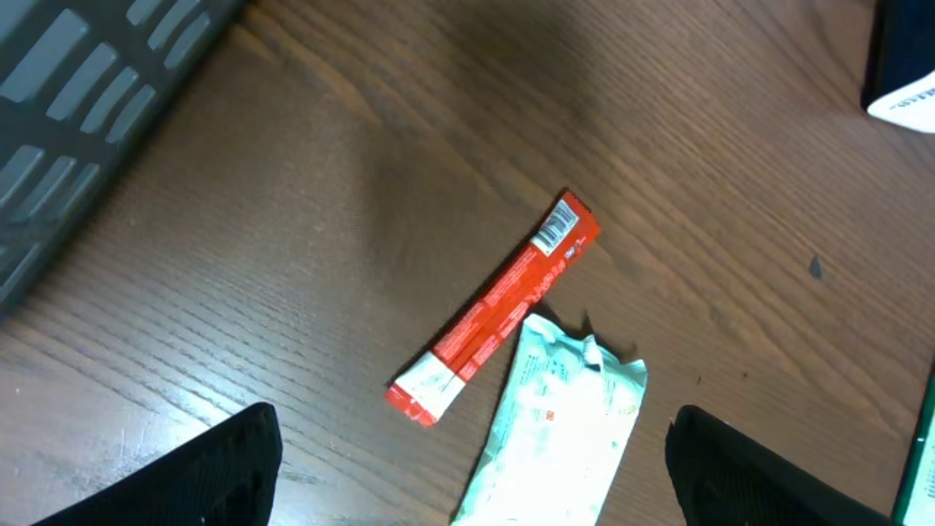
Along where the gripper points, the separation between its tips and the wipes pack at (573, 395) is 12.8 centimetres.
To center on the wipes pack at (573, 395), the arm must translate right.
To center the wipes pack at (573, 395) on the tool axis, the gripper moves 5.5 centimetres right and 10.4 centimetres down.
